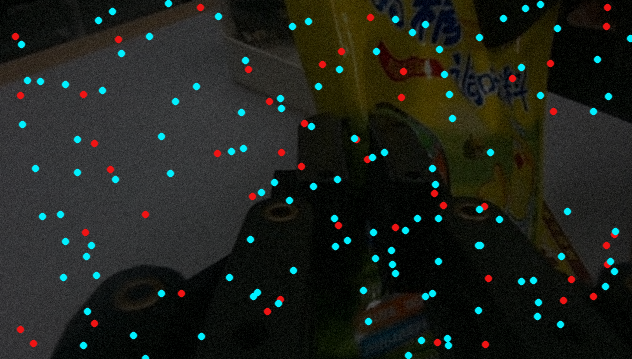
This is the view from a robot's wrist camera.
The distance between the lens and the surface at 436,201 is 81 millimetres.
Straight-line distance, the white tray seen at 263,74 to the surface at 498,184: 265 millimetres.
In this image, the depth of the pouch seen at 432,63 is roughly 148 millimetres.
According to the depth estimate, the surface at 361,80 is 125 millimetres from the camera.
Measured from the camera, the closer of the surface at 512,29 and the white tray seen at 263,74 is the surface at 512,29.
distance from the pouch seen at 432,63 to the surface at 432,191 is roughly 83 millimetres
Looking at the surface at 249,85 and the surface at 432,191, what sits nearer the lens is the surface at 432,191.
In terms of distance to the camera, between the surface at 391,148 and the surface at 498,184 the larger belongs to the surface at 498,184.
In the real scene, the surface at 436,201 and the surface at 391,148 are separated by 18 millimetres, point to point.
